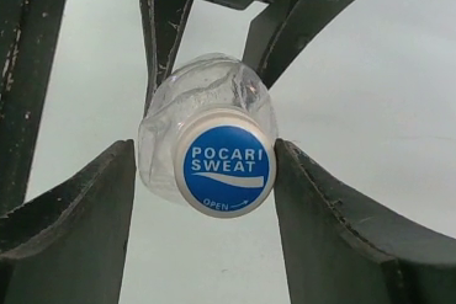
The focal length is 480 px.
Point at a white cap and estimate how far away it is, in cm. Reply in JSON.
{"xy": [223, 154], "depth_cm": 14.0}
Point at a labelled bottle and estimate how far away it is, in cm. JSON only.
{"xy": [207, 132], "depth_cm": 14.0}
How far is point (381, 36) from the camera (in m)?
0.579
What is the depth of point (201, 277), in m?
0.390
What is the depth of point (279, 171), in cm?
13.4
